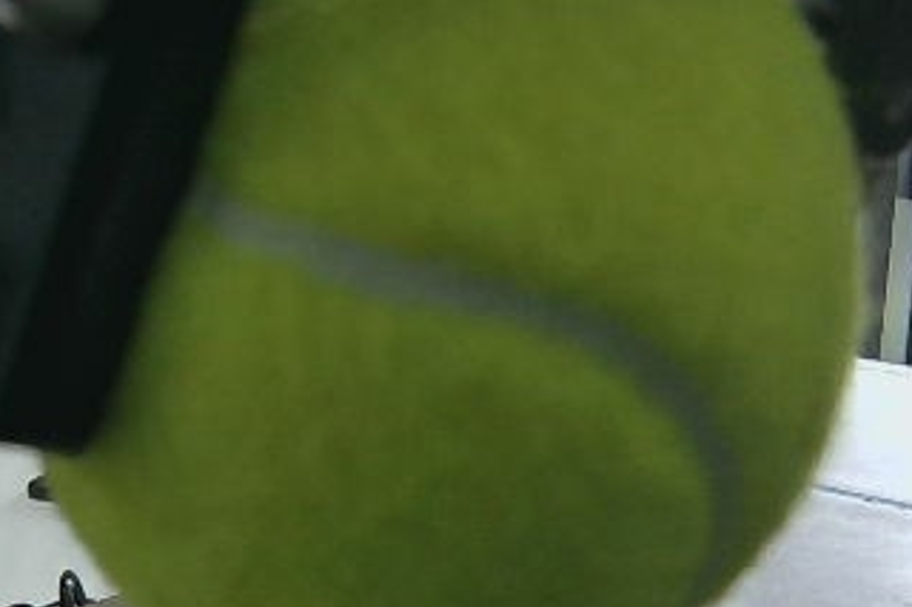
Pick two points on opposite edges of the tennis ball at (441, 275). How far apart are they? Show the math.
Actual size ≈ 7.0 cm
Endpoints: (196, 183), (828, 420)
Size in the image = √((828 − 196)² + (420 − 183)²) = 675 px
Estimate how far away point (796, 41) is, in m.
0.129
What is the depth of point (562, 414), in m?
0.122
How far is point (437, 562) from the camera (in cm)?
13.2
